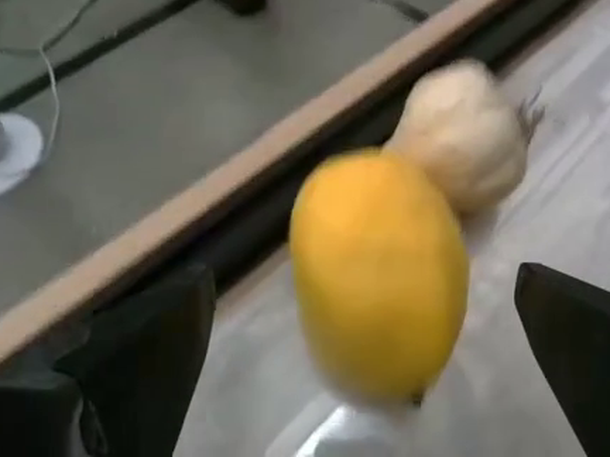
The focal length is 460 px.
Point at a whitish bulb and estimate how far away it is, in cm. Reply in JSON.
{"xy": [465, 131], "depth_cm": 13.1}
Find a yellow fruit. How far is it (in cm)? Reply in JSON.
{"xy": [380, 260], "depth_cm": 10.6}
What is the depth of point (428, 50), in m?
0.188
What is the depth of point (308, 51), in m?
1.413
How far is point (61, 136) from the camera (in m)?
1.283
